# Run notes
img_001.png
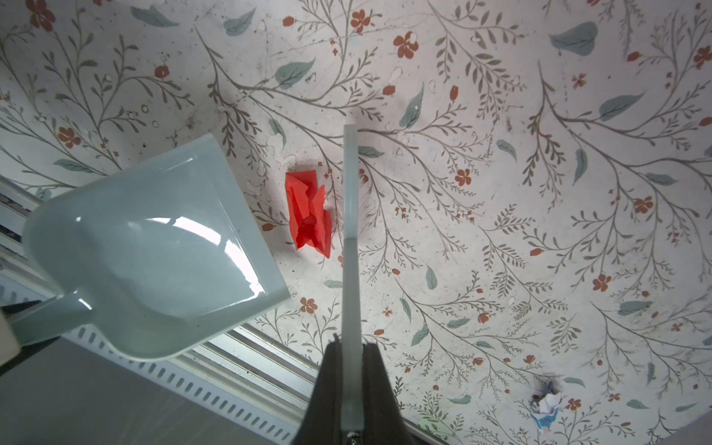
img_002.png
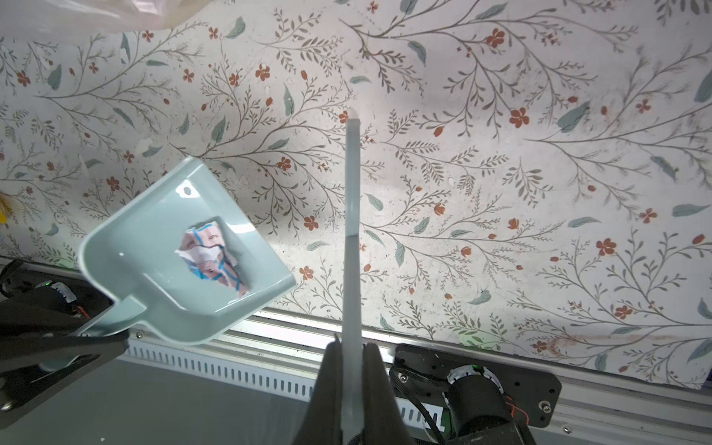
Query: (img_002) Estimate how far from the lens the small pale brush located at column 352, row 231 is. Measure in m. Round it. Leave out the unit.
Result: 0.14
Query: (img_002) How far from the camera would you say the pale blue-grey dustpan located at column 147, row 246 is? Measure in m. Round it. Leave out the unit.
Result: 0.20
